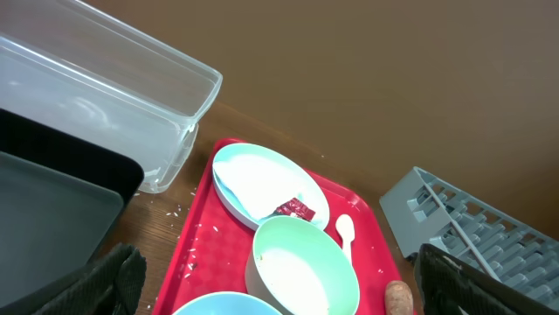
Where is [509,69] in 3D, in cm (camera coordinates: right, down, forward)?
(46.5, -18.0, 56.6)

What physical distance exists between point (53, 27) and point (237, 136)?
0.298m

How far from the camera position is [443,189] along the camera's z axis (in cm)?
59.1

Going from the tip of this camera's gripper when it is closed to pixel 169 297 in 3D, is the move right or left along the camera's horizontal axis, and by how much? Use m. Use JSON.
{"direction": "left", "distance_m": 0.090}

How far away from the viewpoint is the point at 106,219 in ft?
0.853

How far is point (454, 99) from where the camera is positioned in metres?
0.598

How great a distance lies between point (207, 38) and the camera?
21.08 inches

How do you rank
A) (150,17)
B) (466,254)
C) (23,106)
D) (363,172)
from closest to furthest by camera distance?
(23,106) < (466,254) < (150,17) < (363,172)

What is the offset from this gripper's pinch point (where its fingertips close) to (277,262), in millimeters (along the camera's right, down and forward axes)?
(-2, 81, 215)

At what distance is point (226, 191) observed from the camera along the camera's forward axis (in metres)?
0.367

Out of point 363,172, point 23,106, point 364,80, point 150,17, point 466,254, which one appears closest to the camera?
point 23,106

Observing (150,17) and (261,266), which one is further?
(150,17)

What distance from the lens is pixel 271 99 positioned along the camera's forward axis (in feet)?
1.959

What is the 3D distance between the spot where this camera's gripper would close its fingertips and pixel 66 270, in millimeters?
204

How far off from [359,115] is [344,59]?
0.412 feet

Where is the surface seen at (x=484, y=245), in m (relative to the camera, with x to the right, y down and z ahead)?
(0.446, 0.189, 0.610)

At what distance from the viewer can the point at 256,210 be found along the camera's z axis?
36.6cm

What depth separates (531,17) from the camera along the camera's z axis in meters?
0.517

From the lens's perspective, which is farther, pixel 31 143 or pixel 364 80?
pixel 364 80

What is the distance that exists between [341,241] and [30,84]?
396 mm

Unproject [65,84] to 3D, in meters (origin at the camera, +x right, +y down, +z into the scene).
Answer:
(-0.192, -0.066, 0.250)

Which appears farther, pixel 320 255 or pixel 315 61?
pixel 315 61

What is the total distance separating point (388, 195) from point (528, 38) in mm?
399

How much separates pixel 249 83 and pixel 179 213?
1.137ft

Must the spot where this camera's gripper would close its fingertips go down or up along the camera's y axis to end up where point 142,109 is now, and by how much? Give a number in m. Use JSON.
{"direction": "up", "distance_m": 0.081}

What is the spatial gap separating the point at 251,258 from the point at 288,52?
1.375 ft

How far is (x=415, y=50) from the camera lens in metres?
0.548
